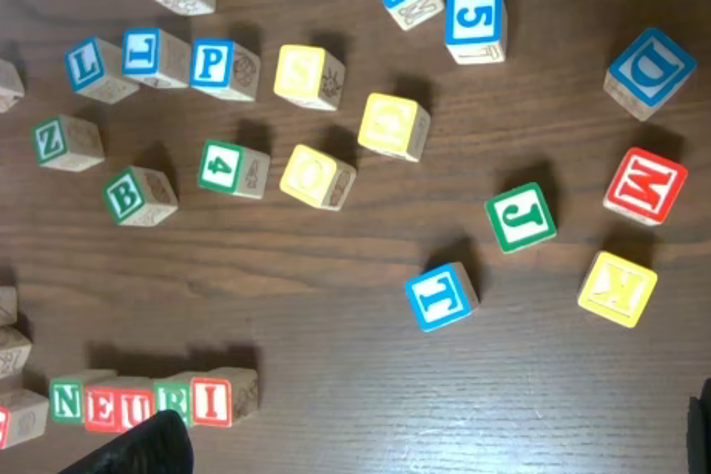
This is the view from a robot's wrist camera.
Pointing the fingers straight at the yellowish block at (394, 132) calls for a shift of 0.8in left and 0.7in up.
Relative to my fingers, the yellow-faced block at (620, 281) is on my right.
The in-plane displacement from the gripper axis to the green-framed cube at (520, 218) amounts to 1.9in right and 0.8in down.
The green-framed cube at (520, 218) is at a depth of 10.4in.
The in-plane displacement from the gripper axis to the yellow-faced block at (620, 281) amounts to 3.8in right and 1.8in down.
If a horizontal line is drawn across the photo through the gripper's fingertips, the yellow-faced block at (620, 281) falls above it.
